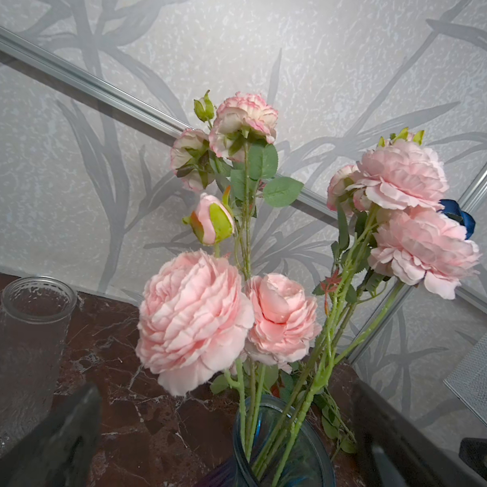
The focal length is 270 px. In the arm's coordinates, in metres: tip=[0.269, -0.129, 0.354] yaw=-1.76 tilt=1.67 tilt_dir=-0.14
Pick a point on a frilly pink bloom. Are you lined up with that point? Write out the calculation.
Frilly pink bloom: pixel (197, 318)
Spot straight below the gripper: below the picture
Gap right in the picture ≈ -0.011 m
Gap up in the picture ≈ 0.046 m
Picture right, in the arm's axes = (cos(yaw), sin(yaw)) = (cos(-1.76), sin(-1.76)) = (-0.188, -0.982)
Picture up, in the arm's axes = (-sin(yaw), cos(yaw)) = (0.982, -0.188)
Move = gap right × picture right + gap up × picture up = -0.011 × (-0.188, -0.982) + 0.046 × (0.982, -0.188) = (0.047, 0.002) m
New position = tip + move = (0.269, -0.129) + (0.047, 0.002) = (0.316, -0.127) m
Length of the move = √(0.047² + 0.002²) = 0.047 m
Lined up (within 0.02 m)? 0.047 ≥ 0.02, so no
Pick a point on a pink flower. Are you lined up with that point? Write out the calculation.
Pink flower: pixel (283, 332)
Spot straight below the gripper: below the picture
Gap right in the picture ≈ 0.065 m
Gap up in the picture ≈ 0.099 m
Picture right, in the arm's axes = (cos(yaw), sin(yaw)) = (cos(-1.76), sin(-1.76)) = (-0.188, -0.982)
Picture up, in the arm's axes = (-sin(yaw), cos(yaw)) = (0.982, -0.188)
Move = gap right × picture right + gap up × picture up = 0.065 × (-0.188, -0.982) + 0.099 × (0.982, -0.188) = (0.085, -0.082) m
New position = tip + move = (0.269, -0.129) + (0.085, -0.082) = (0.354, -0.211) m
Length of the move = √(0.085² + (-0.082)²) = 0.118 m
Lined up (within 0.02 m)? 0.118 ≥ 0.02, so no
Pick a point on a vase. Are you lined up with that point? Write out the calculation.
Vase: pixel (308, 470)
Spot straight below the gripper: below the picture
Gap right in the picture ≈ 0.163 m
Gap up in the picture ≈ 0.098 m
Picture right, in the arm's axes = (cos(yaw), sin(yaw)) = (cos(-1.76), sin(-1.76)) = (-0.188, -0.982)
Picture up, in the arm's axes = (-sin(yaw), cos(yaw)) = (0.982, -0.188)
Move = gap right × picture right + gap up × picture up = 0.163 × (-0.188, -0.982) + 0.098 × (0.982, -0.188) = (0.066, -0.178) m
New position = tip + move = (0.269, -0.129) + (0.066, -0.178) = (0.335, -0.307) m
Length of the move = √(0.066² + (-0.178)²) = 0.190 m
Lined up (within 0.02 m)? 0.190 ≥ 0.02, so no
